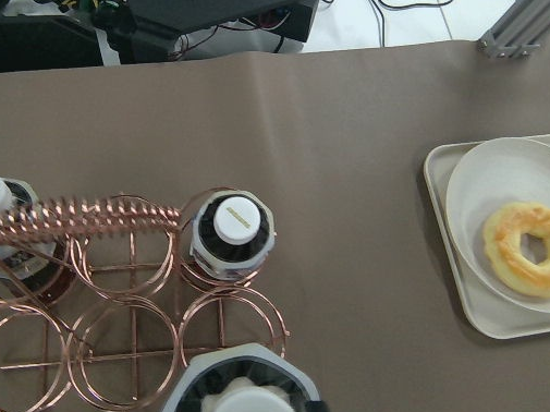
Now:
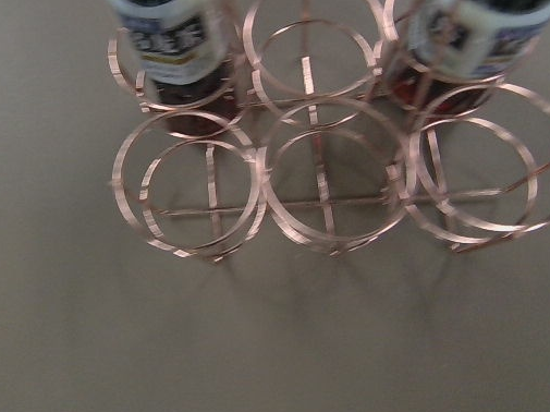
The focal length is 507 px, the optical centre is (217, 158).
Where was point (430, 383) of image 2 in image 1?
out of view
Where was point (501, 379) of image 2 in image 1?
out of view
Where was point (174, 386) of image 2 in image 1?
out of view
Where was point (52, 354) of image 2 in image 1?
out of view
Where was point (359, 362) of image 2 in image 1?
out of view
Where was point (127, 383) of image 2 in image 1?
out of view
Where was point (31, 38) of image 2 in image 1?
out of view
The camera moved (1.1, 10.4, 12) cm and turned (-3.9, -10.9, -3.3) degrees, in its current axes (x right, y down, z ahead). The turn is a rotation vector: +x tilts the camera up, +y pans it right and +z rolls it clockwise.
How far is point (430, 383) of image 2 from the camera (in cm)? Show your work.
Same point in image 1: out of view, so can't triangulate
Depth ≈ 35.2 cm
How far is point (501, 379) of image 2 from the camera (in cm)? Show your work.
Same point in image 1: out of view, so can't triangulate
Depth ≈ 34.8 cm
